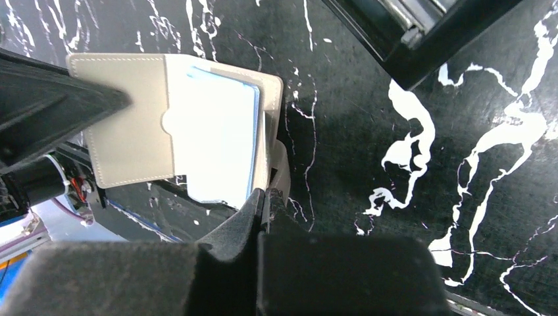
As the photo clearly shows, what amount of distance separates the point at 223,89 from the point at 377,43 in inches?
4.40

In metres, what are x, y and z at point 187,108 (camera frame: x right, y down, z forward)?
(-0.070, -0.039, 0.215)

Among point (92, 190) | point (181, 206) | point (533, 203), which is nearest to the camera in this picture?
point (533, 203)

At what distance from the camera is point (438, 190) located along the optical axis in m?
0.149

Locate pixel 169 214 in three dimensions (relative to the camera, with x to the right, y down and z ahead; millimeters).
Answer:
(-123, 60, 319)

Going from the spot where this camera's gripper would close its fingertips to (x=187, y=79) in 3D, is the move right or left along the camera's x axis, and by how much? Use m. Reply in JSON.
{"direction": "left", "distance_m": 0.059}

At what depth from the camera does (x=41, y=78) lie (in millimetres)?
164

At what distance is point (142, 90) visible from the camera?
205 millimetres

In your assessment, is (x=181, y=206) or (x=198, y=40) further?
(x=181, y=206)

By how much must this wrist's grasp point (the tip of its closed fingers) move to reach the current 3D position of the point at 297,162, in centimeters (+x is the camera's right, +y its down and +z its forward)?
(2.0, -1.6, 4.3)

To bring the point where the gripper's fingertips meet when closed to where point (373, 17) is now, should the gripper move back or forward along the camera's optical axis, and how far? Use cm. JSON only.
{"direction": "back", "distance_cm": 4.5}

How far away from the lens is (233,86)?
0.611 ft

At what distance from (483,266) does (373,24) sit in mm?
137

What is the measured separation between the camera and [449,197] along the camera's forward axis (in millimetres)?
147

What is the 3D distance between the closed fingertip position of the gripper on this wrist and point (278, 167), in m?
0.044

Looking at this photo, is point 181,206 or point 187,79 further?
point 181,206

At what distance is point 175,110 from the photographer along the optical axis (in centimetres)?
22.1

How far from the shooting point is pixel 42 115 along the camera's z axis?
17.3cm

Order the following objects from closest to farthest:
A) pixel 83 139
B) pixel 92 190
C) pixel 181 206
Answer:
pixel 181 206 < pixel 83 139 < pixel 92 190

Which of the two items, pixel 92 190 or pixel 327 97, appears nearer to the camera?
pixel 327 97

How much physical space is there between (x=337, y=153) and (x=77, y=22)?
0.288m

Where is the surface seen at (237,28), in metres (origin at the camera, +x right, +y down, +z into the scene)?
(-0.026, -0.084, 0.181)

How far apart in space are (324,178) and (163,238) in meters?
0.244

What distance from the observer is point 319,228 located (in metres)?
0.203

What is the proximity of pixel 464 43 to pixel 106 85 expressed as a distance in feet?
0.676

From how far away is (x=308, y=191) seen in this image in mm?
196

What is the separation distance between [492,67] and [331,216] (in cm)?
12.0
